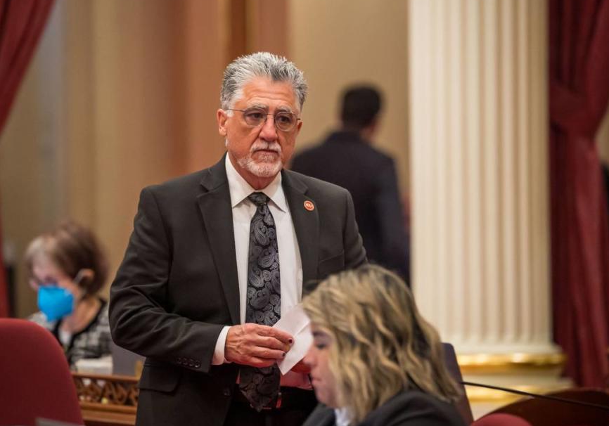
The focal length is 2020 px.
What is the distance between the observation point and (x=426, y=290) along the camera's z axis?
334 inches

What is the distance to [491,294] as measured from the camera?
8.41 metres

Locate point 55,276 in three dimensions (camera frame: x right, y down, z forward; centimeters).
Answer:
(-101, 26, 819)

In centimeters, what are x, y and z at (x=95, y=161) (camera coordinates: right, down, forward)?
(-128, -32, 1232)

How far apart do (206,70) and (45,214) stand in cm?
175

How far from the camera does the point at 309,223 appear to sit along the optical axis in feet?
16.0

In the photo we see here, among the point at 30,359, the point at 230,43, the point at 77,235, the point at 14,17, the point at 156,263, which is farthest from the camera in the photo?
the point at 230,43

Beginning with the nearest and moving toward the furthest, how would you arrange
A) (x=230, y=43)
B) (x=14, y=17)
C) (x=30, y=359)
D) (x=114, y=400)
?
(x=30, y=359) < (x=114, y=400) < (x=14, y=17) < (x=230, y=43)

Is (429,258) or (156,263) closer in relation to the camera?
(156,263)

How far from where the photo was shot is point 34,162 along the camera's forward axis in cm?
1301

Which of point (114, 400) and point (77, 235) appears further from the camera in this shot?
point (77, 235)

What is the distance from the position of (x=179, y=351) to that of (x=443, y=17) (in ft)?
13.5

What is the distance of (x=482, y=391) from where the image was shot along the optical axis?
8.08 meters

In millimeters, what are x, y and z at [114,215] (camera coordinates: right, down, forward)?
(-1139, 15, 12139)

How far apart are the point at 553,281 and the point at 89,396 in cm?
378

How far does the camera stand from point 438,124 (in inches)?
332

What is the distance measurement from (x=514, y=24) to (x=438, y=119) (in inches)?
20.2

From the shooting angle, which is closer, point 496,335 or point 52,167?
point 496,335

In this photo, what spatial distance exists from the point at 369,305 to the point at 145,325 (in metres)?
0.88

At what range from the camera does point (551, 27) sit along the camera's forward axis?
1001cm

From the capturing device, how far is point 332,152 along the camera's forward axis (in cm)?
978

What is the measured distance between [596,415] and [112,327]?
274cm

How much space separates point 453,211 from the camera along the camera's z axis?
8421 mm
